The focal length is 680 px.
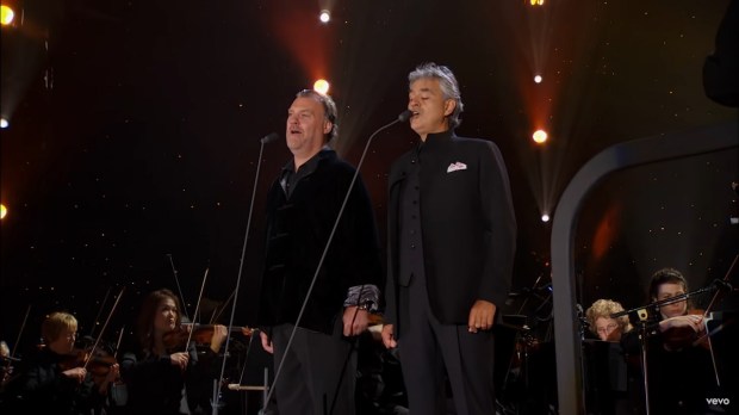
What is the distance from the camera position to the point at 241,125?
5559 millimetres

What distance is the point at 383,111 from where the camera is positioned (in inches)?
240

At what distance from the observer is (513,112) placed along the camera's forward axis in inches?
258

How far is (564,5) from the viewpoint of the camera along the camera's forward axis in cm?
600

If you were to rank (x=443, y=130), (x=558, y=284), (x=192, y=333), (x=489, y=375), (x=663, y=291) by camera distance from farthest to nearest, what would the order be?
(x=192, y=333) → (x=663, y=291) → (x=443, y=130) → (x=489, y=375) → (x=558, y=284)

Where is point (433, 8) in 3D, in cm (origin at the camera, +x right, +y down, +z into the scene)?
(56, -173, 591)

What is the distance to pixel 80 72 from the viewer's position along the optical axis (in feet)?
15.2

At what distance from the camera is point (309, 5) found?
5.52m

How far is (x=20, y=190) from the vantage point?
4.02 m

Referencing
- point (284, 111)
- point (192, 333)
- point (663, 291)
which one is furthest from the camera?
point (284, 111)

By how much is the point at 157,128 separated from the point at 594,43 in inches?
145

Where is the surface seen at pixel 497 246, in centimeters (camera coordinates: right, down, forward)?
(41, 12, 216)

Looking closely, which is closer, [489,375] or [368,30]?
[489,375]

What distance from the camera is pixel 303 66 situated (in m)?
5.64

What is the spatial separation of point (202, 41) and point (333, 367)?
364 centimetres

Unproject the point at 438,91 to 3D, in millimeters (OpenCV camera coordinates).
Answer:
(252, -427, 2494)

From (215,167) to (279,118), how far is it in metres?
0.66

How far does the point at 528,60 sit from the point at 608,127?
0.95 meters

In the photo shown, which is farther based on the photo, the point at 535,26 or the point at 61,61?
the point at 535,26

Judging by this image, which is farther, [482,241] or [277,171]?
[277,171]

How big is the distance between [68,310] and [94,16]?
7.09 feet

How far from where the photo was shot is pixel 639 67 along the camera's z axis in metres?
5.57

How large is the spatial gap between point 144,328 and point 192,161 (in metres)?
1.48
